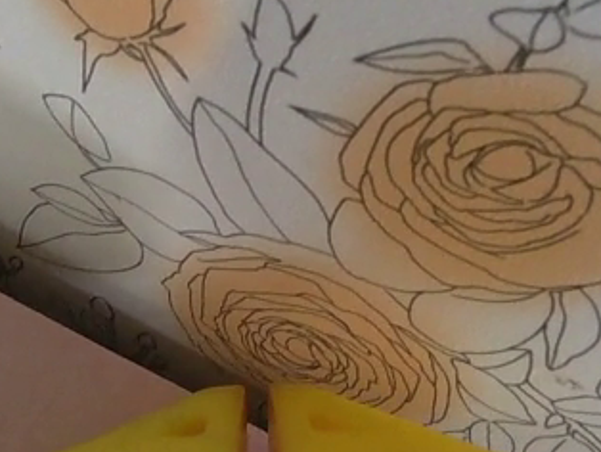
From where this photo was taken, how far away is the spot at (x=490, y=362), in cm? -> 8 centimeters, roughly.
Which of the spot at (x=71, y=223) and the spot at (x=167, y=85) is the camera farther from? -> I'd go with the spot at (x=71, y=223).
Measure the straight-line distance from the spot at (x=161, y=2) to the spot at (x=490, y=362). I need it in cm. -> Approximately 5 centimeters.
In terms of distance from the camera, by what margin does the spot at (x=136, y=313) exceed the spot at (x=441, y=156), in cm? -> The spot at (x=136, y=313) is 5 centimeters farther back.
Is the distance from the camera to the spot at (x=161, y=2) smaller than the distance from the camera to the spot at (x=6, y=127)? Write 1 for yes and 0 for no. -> 1
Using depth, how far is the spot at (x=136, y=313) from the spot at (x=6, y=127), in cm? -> My estimate is 4 centimeters.
